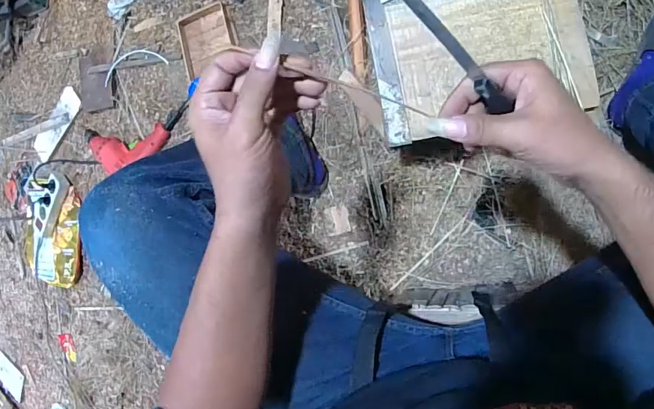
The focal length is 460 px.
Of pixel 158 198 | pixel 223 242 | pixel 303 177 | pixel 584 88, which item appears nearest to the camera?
pixel 223 242

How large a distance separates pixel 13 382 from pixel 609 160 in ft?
5.639

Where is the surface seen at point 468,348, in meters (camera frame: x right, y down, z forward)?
(0.155, 0.163, 0.482)

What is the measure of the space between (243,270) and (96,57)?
926mm

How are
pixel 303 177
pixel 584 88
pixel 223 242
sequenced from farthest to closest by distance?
pixel 303 177, pixel 584 88, pixel 223 242

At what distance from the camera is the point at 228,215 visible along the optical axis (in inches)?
12.98

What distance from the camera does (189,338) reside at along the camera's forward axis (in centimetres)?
35.8

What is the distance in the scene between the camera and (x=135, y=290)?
434 mm

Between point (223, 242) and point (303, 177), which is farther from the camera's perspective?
point (303, 177)

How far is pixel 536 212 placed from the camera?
763mm

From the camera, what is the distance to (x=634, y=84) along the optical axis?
2.218ft

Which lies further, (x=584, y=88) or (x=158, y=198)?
(x=584, y=88)

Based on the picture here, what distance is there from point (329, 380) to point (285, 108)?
288mm

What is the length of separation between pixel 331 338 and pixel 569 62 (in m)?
0.487

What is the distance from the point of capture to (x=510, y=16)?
0.572 m

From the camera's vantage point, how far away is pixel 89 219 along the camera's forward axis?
438 mm

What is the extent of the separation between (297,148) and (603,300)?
56.0cm

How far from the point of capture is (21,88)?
3.614 feet

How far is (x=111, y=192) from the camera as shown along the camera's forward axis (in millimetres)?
452

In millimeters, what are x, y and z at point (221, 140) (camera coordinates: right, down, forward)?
(-73, -43, 313)

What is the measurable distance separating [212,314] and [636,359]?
1.299 ft

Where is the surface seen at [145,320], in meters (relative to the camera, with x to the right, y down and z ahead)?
(-0.192, 0.124, 0.451)
